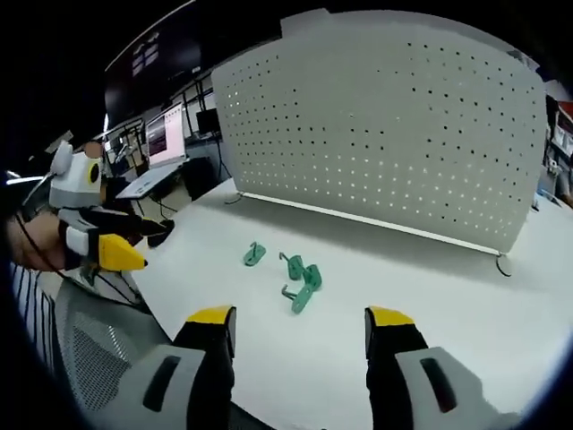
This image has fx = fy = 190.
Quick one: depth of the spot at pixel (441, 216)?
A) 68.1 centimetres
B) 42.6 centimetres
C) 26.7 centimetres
C
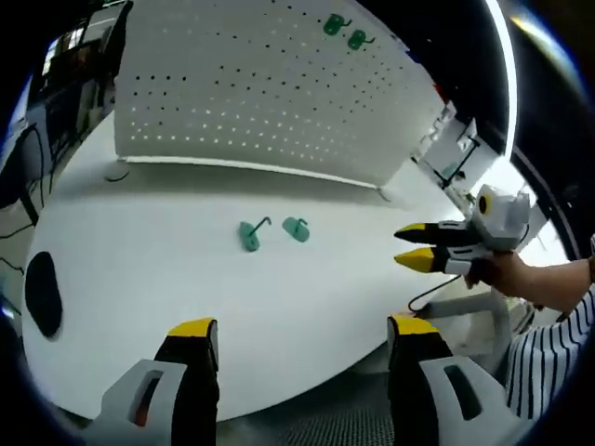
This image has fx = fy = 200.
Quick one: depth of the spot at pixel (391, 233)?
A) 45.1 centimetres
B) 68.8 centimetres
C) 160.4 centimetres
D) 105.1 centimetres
A
